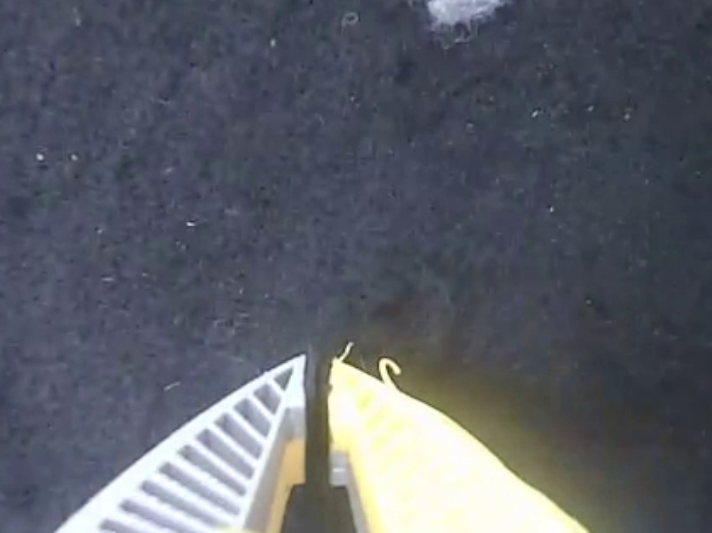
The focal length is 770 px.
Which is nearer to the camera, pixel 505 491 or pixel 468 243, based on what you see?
pixel 505 491

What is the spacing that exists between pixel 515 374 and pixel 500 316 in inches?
0.41

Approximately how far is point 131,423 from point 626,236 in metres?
0.093

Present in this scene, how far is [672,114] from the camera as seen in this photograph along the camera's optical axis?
0.141 m

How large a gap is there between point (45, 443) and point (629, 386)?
10.3 centimetres

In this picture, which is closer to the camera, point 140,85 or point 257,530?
point 257,530

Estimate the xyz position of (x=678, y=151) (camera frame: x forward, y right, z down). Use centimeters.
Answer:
(14.0, 6.0, -2.1)

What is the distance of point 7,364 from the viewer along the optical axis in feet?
0.453

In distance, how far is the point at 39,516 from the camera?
135 mm

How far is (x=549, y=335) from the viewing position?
13.9 centimetres

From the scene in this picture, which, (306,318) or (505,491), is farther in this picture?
(306,318)

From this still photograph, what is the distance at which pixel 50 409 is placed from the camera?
138 mm

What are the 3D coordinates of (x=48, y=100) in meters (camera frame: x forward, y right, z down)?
(0.141, -0.055, -0.030)

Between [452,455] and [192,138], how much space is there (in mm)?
74

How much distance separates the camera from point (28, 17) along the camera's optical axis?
0.141 m

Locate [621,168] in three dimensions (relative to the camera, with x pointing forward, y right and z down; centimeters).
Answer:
(14.0, 4.9, -1.8)

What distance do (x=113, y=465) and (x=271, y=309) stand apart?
3.7cm

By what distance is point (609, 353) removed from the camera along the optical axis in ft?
0.454

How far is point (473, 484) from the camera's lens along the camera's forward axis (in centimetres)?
9.7

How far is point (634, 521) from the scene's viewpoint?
13.7cm

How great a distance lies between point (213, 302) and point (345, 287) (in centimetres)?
2.5
